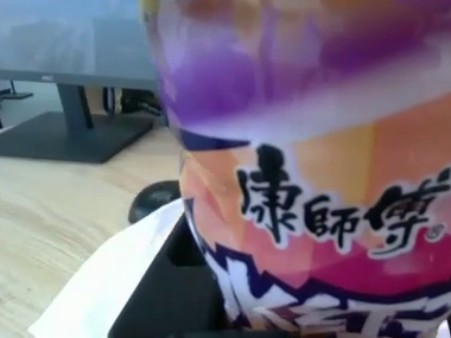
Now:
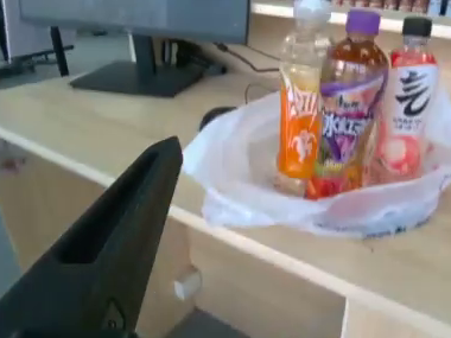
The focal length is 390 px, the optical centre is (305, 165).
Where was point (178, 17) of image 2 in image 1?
[111, 59]
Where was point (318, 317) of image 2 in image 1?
out of view
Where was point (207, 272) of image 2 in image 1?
out of view
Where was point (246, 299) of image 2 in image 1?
out of view
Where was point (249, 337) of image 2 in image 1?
out of view
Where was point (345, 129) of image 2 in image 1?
hidden
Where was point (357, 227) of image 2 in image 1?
out of view
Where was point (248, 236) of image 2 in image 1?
out of view
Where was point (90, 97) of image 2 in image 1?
out of view
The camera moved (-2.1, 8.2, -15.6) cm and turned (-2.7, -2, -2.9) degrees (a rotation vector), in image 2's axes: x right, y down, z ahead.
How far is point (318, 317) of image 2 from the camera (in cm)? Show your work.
In image 1: out of view, so can't triangulate
Estimated depth ~ 110.9 cm
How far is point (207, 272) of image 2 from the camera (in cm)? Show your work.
In image 1: out of view, so can't triangulate
Estimated depth ~ 130.5 cm
